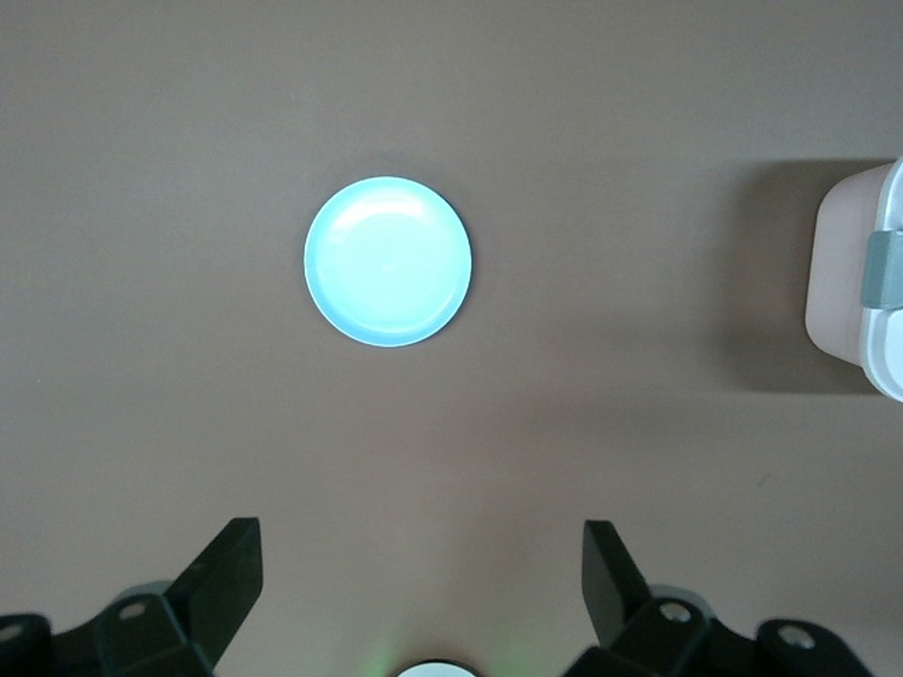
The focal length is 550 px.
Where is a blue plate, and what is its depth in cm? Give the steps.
Pixel: (388, 261)
Endpoints: (388, 177), (388, 346)
Size in the image = 346 − 177 = 169 px
Actual size ≈ 18.5 cm
Depth = focal length × actual size ÷ size in the image = 550 × 18.5 ÷ 169 = 60.2 cm
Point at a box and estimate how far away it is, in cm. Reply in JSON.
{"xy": [862, 275], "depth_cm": 49.0}
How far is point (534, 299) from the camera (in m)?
0.617
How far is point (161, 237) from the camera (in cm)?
62.0
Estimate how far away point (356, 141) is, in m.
0.595
